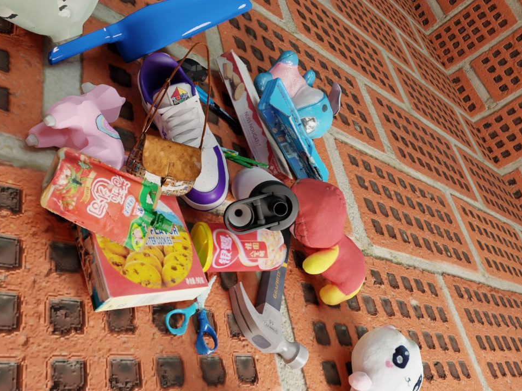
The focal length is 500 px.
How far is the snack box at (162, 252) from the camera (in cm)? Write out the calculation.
Edges: (84, 277), (192, 243)
True size parallel to the image plane ≈ 13.7 cm
Size in pixels = √((192 - 84)² + (277 - 243)²) = 113 px
Depth = focal length × true size / size in pixels = 500 × 13.7 / 113 = 60.6 cm
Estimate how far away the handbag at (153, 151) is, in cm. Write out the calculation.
Edges: (197, 44), (159, 188)
True size parallel to the image plane ≈ 18.6 cm
Size in pixels = √((197 - 159)² + (188 - 44)²) = 149 px
Depth = focal length × true size / size in pixels = 500 × 18.6 / 149 = 62.4 cm
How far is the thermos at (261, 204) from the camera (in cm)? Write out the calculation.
Edges: (225, 210), (298, 210)
True size parallel to the image plane ≈ 10.6 cm
Size in pixels = 298 - 225 = 73 px
Depth = focal length × true size / size in pixels = 500 × 10.6 / 73 = 72.6 cm
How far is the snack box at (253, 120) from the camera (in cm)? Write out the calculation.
Edges: (230, 50), (288, 185)
True size parallel to the image plane ≈ 27.8 cm
Size in pixels = √((288 - 230)² + (185 - 50)²) = 147 px
Depth = focal length × true size / size in pixels = 500 × 27.8 / 147 = 94.6 cm
